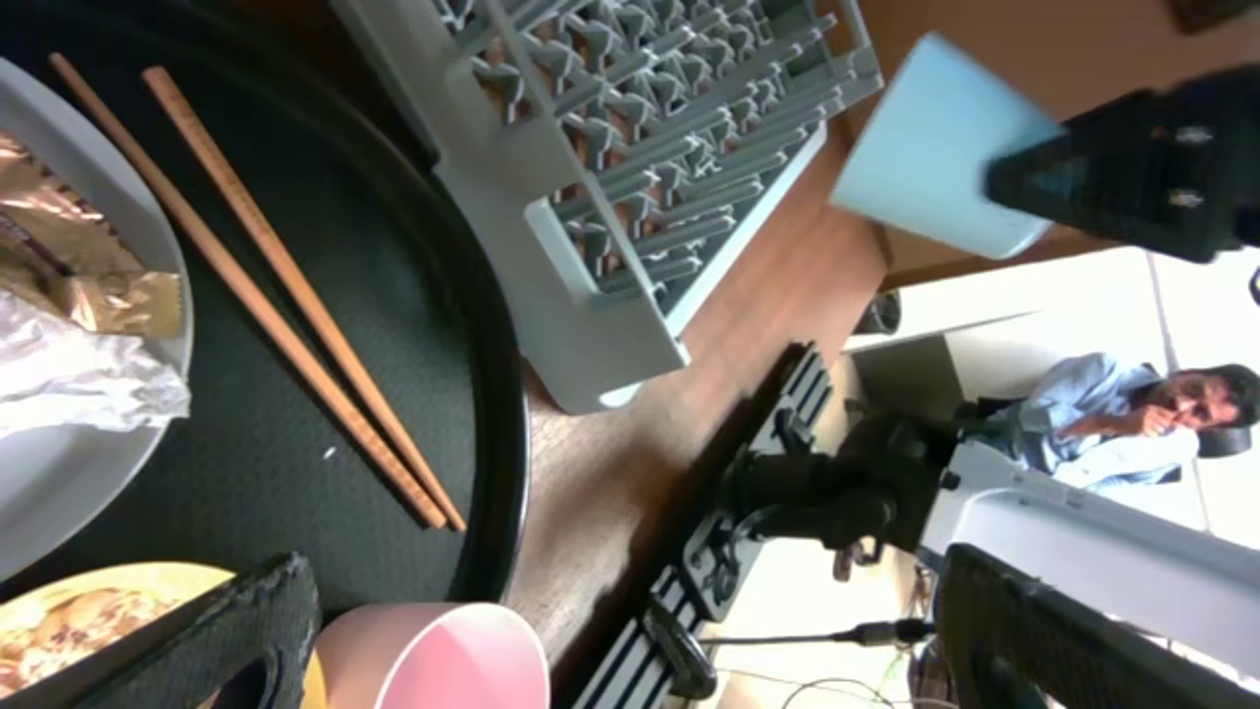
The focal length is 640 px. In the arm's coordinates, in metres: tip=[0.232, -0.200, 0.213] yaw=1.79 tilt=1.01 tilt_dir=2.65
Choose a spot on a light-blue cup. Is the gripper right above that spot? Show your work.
Light-blue cup: at (951, 121)
Going straight down, the gripper lands at: (208, 533)
Error right in the image ≈ 0.177 m
Error up in the image ≈ 0.162 m
Image right, in the arm's axes = (cos(yaw), sin(yaw)) = (cos(1.79), sin(1.79)) = (-0.217, 0.976)
Image up, in the arm's axes = (-sin(yaw), cos(yaw)) = (-0.976, -0.217)
Move = error right * image right + error up * image up = 0.177 * (-0.217, 0.976) + 0.162 * (-0.976, -0.217) = (-0.197, 0.138) m
New position = tip + move = (0.232, -0.200) + (-0.197, 0.138) = (0.035, -0.062) m
Length of the move = sqrt((-0.197)^2 + 0.138^2) = 0.241 m
Lined up (within 0.02 m)? 0.241 >= 0.02, so no
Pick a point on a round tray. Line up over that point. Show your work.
Round tray: at (256, 485)
Going straight down, the gripper lands at: (208, 533)
Error right in the image ≈ 0.014 m
Error up in the image ≈ 0.018 m
Image right, in the arm's axes = (cos(yaw), sin(yaw)) = (cos(1.79), sin(1.79)) = (-0.217, 0.976)
Image up, in the arm's axes = (-sin(yaw), cos(yaw)) = (-0.976, -0.217)
Move = error right * image right + error up * image up = 0.014 * (-0.217, 0.976) + 0.018 * (-0.976, -0.217) = (-0.021, 0.010) m
New position = tip + move = (0.232, -0.200) + (-0.021, 0.010) = (0.211, -0.190) m
Length of the move = sqrt((-0.021)^2 + 0.010^2) = 0.023 m
Lined up already (within 0.02 m)? 0.023 >= 0.02, so no
